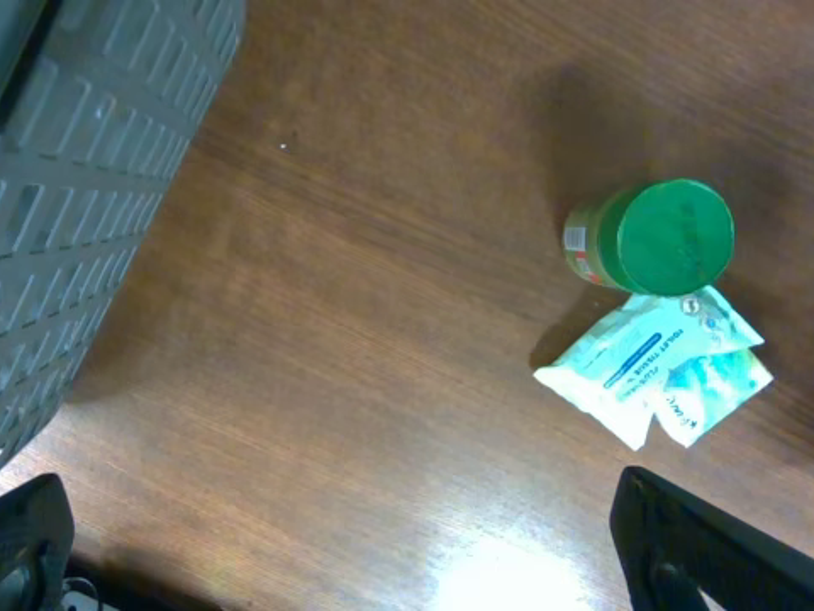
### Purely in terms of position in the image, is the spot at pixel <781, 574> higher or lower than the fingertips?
Lower.

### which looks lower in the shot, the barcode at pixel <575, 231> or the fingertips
The fingertips.

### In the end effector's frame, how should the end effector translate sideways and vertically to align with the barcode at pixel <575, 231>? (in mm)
Right by 150 mm; down by 42 mm.

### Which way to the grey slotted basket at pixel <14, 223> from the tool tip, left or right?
Left.

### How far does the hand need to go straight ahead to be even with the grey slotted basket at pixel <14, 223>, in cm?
10 cm.

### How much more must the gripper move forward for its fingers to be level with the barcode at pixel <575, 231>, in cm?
28 cm.

